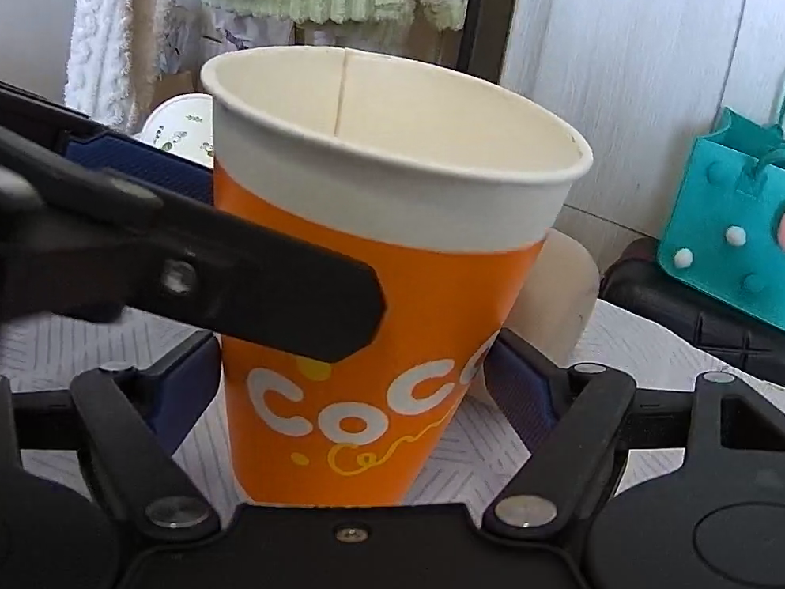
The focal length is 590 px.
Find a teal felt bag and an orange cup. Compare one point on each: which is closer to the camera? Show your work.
Teal felt bag: pixel (775, 226), depth ≈ 57.3 cm
Orange cup: pixel (428, 173), depth ≈ 9.2 cm
Depths: 9.2 < 57.3
Closer to the camera: orange cup
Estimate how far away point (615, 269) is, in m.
0.754
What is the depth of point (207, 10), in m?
1.464
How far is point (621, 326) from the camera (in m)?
0.302
